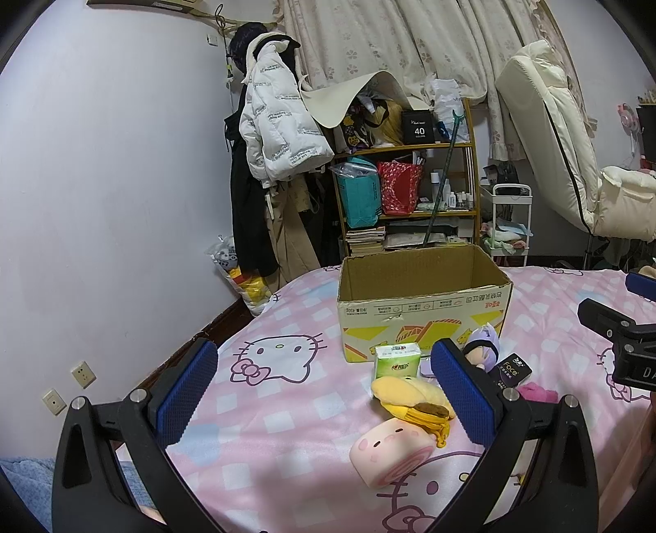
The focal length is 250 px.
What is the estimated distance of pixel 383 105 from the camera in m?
0.988

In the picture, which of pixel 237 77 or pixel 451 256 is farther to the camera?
pixel 237 77

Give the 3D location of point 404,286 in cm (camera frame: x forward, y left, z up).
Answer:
(44.1, -14.3, -3.5)

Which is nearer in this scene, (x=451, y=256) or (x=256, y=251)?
(x=451, y=256)

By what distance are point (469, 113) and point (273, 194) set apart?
0.983 meters

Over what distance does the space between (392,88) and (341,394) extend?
1211 mm

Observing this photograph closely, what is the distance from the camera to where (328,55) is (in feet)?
3.520

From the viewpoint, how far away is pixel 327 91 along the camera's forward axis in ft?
3.316

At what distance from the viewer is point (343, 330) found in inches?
13.01

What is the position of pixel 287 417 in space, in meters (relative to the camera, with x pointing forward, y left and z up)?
(0.285, 0.048, -0.194)

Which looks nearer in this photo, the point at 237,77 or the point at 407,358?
the point at 407,358

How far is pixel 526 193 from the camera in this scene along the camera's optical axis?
77.0 cm

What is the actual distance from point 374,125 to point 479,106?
2.082 feet

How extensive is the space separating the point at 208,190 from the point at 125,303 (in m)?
0.690

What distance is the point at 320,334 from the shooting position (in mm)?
436

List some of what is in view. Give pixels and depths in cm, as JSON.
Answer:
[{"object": "green tissue pack", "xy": [397, 361], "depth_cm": 26.6}, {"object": "yellow plush", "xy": [410, 400], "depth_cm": 21.3}, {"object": "box", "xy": [422, 304], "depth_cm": 29.5}, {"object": "pink roll plush", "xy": [392, 453], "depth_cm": 18.1}, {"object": "bed", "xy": [287, 414], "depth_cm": 28.9}]

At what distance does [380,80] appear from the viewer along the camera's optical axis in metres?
0.917

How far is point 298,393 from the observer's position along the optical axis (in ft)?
1.055
